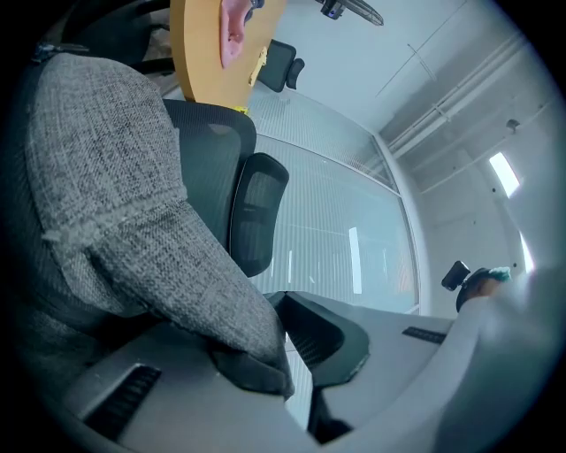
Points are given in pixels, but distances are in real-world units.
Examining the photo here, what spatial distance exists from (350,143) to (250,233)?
1.305 metres

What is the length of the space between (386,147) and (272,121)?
1.799m

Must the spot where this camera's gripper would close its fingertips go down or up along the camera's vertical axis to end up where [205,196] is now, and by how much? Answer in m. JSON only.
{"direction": "up", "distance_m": 0.119}

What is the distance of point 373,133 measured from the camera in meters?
1.548

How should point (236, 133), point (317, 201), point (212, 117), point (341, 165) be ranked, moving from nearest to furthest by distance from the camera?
1. point (212, 117)
2. point (236, 133)
3. point (317, 201)
4. point (341, 165)

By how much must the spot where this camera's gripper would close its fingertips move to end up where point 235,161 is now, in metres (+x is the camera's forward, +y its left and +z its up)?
(0.196, 0.129, 0.214)

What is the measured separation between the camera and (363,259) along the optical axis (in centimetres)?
69.9

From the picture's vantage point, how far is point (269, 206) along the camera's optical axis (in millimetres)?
409

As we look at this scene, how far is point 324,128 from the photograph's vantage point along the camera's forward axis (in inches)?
39.50

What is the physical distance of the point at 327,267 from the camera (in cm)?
60.4

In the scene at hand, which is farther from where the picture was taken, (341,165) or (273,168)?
(341,165)

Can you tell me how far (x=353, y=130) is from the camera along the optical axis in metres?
1.267

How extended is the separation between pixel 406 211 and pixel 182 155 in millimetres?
1680

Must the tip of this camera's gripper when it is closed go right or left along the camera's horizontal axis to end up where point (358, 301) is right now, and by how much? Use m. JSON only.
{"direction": "right", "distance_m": 0.393}

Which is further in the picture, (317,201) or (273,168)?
(317,201)

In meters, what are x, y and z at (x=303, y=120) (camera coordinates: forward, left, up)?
(0.933, -0.165, 0.866)

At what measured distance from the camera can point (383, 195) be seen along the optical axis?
1009 millimetres

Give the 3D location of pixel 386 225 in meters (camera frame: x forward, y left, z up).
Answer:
(0.890, -0.794, 0.000)

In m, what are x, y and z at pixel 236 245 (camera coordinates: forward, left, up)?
(0.369, 0.136, -0.059)

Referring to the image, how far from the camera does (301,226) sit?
2.041 ft

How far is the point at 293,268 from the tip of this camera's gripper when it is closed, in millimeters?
456

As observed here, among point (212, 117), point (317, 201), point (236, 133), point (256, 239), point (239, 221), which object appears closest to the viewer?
point (212, 117)

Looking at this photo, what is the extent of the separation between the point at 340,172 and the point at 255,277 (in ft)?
2.786

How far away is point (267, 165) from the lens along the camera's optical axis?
32.7cm

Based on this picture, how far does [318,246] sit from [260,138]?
69.0cm

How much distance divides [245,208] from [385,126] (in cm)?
250.6

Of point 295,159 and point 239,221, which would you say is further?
point 295,159
